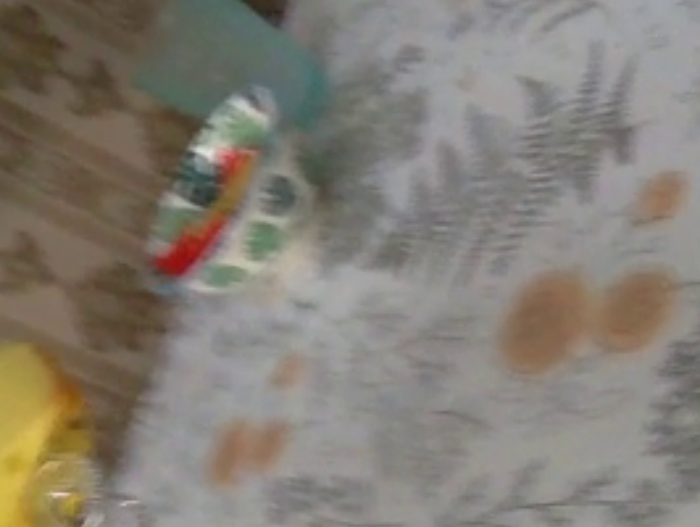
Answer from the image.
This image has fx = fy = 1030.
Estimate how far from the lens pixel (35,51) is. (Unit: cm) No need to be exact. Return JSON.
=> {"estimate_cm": 73}
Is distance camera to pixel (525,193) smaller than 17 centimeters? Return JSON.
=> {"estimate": false}
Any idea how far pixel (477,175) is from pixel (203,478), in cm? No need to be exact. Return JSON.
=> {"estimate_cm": 22}
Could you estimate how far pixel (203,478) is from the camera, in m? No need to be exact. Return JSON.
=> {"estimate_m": 0.53}
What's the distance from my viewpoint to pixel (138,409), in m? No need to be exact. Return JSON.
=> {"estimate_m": 0.65}
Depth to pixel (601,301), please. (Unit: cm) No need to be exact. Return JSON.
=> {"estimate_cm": 34}
